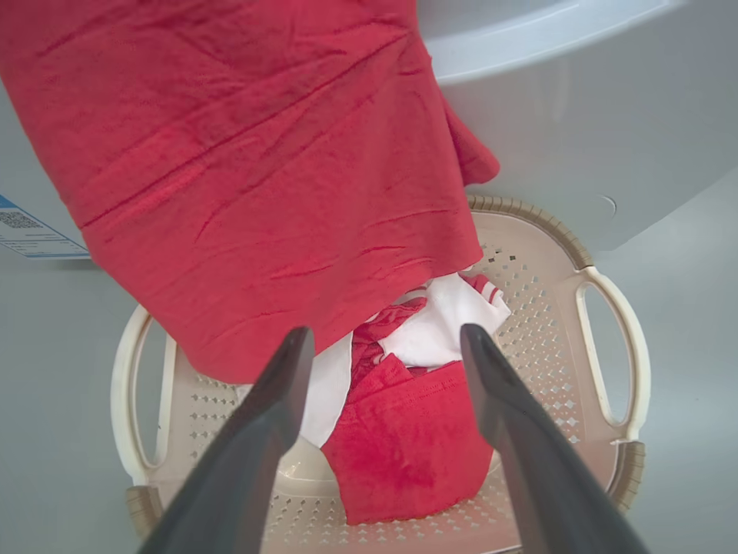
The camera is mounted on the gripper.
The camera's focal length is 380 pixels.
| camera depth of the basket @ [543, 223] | 206 millimetres |
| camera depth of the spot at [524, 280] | 225 millimetres |
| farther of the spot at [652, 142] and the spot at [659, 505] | the spot at [659, 505] |
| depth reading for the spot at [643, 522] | 340 millimetres |
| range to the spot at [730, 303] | 447 millimetres |
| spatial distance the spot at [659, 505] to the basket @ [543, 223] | 359 millimetres |
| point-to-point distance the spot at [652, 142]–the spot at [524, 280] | 99 millimetres |
